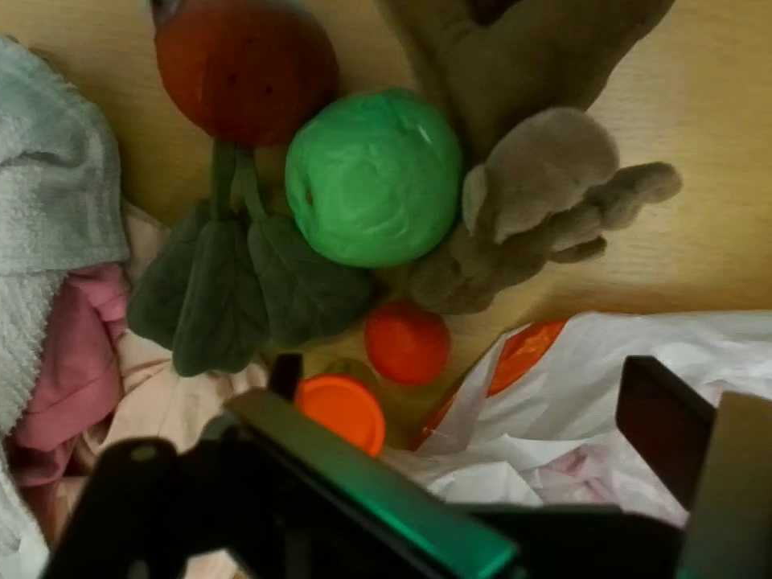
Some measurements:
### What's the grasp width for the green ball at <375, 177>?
Close to 7.9 cm.

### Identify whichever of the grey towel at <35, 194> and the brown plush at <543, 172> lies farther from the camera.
The grey towel.

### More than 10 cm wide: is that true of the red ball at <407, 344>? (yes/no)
No.

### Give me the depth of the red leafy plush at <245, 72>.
It's roughly 25.4 cm from the lens.

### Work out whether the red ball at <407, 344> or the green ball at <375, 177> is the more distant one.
Farther: the red ball

